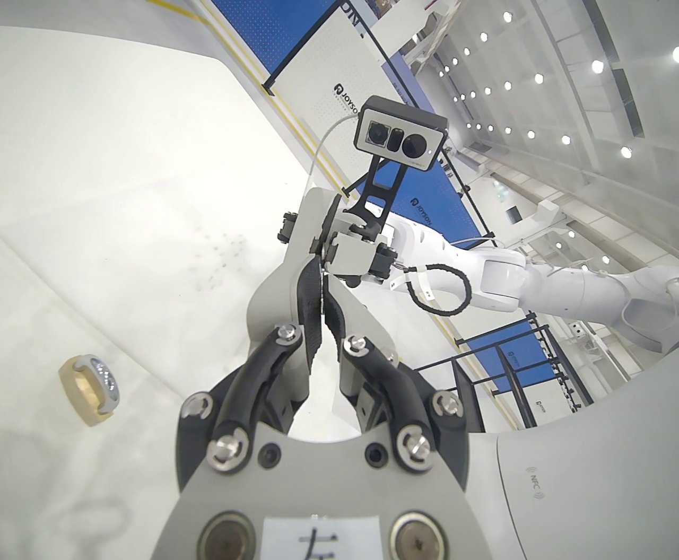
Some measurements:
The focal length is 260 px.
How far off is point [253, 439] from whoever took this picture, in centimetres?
The depth is 6.2 centimetres.
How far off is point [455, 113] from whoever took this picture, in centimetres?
The depth is 548.8 centimetres.
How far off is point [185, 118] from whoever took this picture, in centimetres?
The depth is 37.6 centimetres.
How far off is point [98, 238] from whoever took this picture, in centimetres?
The depth is 21.5 centimetres.
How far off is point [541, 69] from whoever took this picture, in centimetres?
The depth is 359.3 centimetres.
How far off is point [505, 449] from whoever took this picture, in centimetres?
The depth is 36.3 centimetres.
